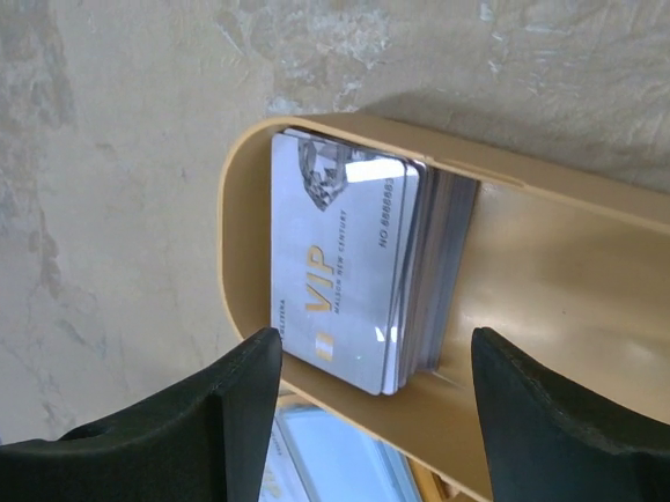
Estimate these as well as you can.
Tell me the sideways distance I'd have to cover to line up with the tray at (x=659, y=300). Give it in cm. Use signs: + is right. +8.5
Checking: how far is the tray at (x=659, y=300) from my camera right now? Give it in cm. 14.9
